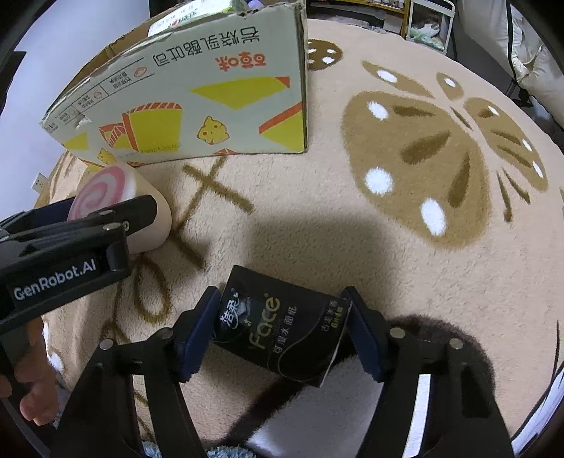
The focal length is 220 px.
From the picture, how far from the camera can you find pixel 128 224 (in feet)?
0.293

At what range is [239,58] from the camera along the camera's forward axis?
3.07 inches

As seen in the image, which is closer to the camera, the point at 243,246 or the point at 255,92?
the point at 255,92

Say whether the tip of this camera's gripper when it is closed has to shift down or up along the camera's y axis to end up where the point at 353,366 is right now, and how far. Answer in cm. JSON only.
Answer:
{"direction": "down", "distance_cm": 3.8}

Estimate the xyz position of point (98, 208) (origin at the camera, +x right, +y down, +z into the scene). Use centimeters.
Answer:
(-11.1, -1.5, 9.7)

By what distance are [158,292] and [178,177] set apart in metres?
0.092

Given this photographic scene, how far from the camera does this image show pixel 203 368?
0.357 ft

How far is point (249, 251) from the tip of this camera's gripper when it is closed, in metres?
0.033

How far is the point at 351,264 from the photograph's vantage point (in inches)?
4.79

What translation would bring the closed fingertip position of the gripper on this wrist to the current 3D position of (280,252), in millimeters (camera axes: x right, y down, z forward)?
(-2, -25, 1)

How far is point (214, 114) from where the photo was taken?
0.380 feet

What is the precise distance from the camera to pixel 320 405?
96 millimetres

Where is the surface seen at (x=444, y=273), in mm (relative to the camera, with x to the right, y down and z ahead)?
(105, 26, 109)

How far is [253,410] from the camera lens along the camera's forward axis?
0.323 ft

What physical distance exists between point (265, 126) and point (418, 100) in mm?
171

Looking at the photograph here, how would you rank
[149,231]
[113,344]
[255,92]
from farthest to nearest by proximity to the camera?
[149,231]
[255,92]
[113,344]

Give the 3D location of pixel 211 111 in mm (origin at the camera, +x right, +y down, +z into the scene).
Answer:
(-43, -75, 113)

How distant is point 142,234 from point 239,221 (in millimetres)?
65

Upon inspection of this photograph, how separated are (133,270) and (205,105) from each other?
12.7cm

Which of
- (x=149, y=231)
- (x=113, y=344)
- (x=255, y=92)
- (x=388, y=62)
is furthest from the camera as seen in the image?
(x=388, y=62)

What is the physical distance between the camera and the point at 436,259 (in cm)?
11.4

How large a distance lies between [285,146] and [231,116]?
0.147 feet

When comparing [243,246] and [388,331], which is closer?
[388,331]

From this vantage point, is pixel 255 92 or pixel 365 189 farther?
pixel 365 189

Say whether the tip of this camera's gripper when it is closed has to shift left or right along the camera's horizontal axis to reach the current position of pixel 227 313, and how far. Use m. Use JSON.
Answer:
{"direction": "left", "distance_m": 0.028}

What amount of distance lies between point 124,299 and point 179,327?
9.3 cm

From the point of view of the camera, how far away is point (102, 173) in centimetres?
10.7
